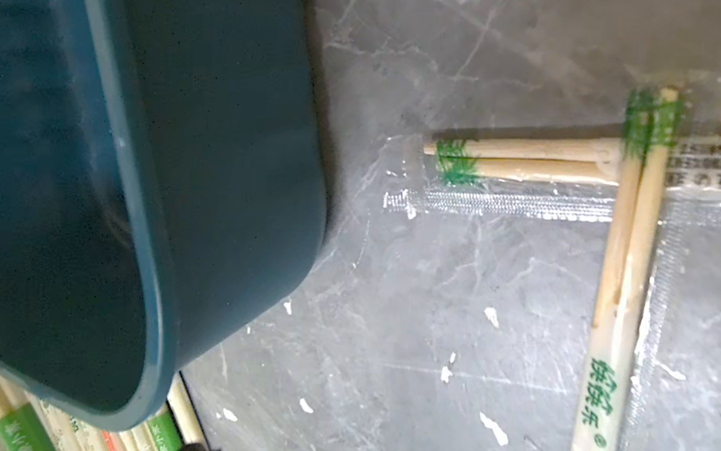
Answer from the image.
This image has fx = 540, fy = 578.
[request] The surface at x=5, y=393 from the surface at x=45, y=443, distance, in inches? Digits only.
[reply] 1.8
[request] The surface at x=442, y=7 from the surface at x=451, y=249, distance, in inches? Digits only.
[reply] 2.5
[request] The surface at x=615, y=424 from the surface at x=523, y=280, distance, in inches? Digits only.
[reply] 1.6
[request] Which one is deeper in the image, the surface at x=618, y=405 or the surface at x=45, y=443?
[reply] surface at x=45, y=443
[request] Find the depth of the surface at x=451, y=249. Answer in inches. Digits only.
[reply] 6.1
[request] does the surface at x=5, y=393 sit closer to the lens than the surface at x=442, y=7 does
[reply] No.
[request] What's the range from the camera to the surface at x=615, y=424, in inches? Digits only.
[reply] 5.3
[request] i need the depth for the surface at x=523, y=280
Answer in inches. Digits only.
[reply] 5.6
